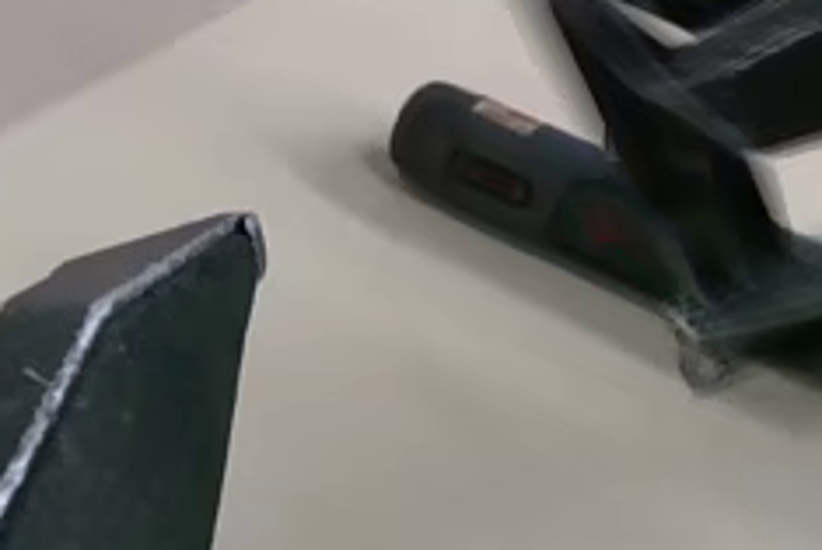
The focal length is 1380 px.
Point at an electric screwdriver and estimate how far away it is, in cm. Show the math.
Location: (536, 183)
Edges: (520, 244), (569, 135)
Apparent size = sqrt((569 - 520)^2 + (244 - 135)^2) = 120 px
Physical size ≈ 3.6 cm
Depth = focal length * physical size / apparent size = 1380 * 3.6 / 120 = 41.4 cm
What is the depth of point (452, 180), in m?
0.424
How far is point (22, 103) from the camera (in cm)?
39.8
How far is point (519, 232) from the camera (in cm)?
42.3
